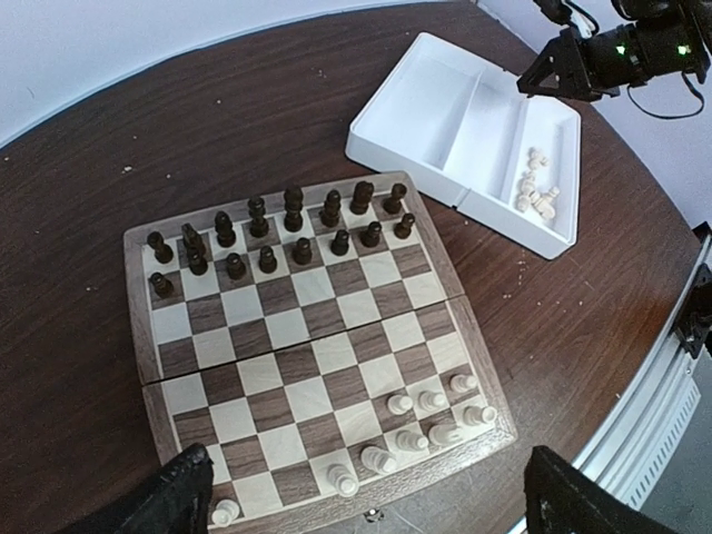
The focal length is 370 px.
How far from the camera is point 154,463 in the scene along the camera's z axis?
0.25 meters

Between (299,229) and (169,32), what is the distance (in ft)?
1.27

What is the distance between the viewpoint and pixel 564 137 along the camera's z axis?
0.49 meters

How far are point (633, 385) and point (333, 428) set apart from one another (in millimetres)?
362

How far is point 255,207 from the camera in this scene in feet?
0.93

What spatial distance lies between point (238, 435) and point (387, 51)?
0.54m

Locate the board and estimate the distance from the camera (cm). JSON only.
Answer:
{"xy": [456, 295], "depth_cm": 33.3}

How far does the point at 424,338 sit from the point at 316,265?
0.11 metres

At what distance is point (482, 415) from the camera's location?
0.27m

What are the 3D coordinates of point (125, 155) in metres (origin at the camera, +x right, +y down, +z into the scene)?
(-0.276, -0.140, 0.353)

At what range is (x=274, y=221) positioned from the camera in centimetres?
32.7

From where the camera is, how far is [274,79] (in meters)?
0.43

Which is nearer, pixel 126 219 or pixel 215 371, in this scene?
pixel 215 371

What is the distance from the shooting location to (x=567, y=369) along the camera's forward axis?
1.162ft

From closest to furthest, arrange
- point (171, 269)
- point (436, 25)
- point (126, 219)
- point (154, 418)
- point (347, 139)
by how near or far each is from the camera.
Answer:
point (154, 418), point (171, 269), point (126, 219), point (347, 139), point (436, 25)

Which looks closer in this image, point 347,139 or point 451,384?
point 451,384

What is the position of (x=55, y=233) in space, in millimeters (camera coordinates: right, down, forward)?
(-332, -48, 302)

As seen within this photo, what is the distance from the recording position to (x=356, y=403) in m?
0.28
